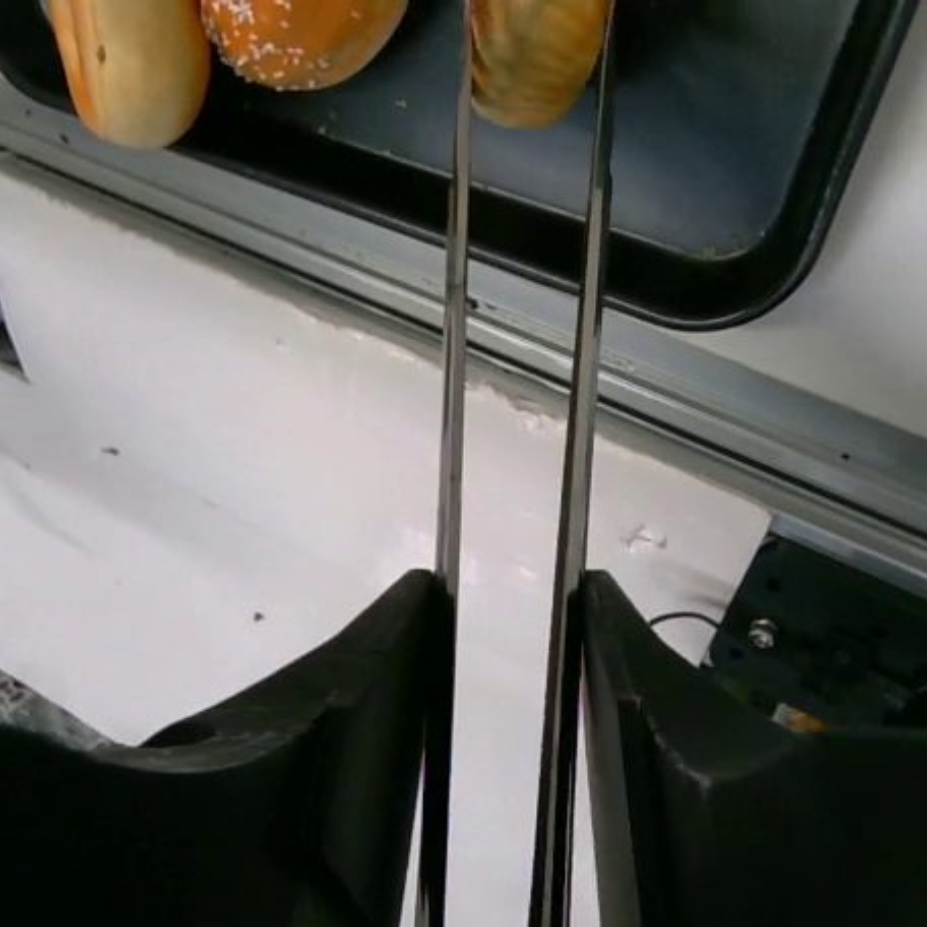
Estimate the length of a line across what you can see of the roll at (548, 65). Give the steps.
True span ~ 3.1 cm
Endpoints: (472, 65), (594, 65)
Span in the image = 594 - 472 = 122 px
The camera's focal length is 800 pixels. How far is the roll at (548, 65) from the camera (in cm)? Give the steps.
Depth = focal length * true span / span in the image = 800 * 3.1 / 122 = 20.3 cm
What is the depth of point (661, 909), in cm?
6.4
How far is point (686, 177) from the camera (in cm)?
24.5
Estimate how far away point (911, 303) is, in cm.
23.5
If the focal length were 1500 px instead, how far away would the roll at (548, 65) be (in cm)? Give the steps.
Depth = focal length * true span / span in the image = 1500 * 3.1 / 122 = 38.1 cm
